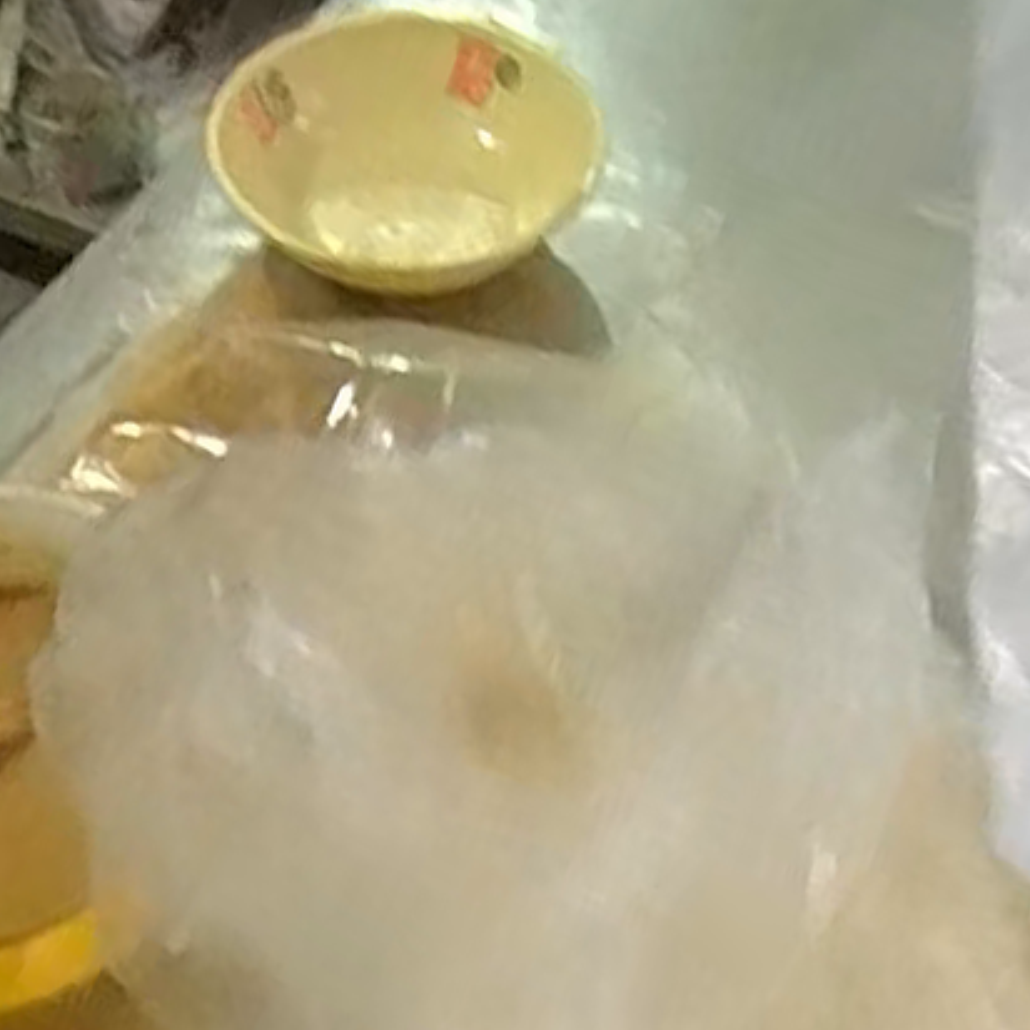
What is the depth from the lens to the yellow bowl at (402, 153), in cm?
71.7
